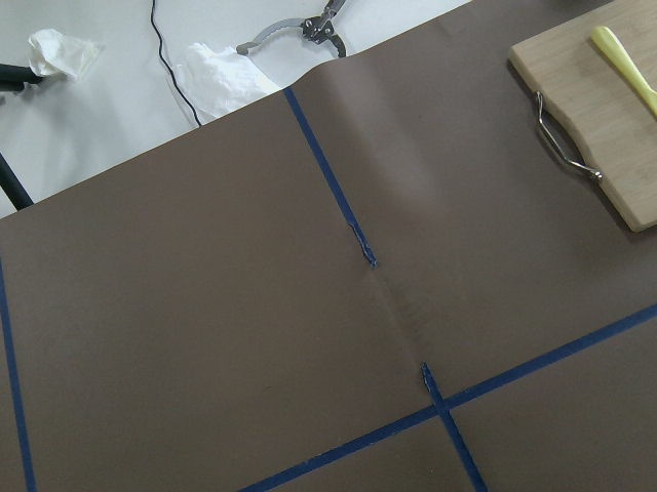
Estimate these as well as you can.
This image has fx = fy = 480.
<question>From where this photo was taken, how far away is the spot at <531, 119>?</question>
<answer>51.1 cm.</answer>
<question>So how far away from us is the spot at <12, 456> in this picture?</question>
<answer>48.7 cm.</answer>
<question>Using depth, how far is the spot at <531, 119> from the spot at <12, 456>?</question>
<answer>64.7 cm.</answer>
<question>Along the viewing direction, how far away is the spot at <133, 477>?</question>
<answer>46.1 cm.</answer>
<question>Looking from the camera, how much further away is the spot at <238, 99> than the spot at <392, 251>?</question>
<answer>20.9 cm.</answer>
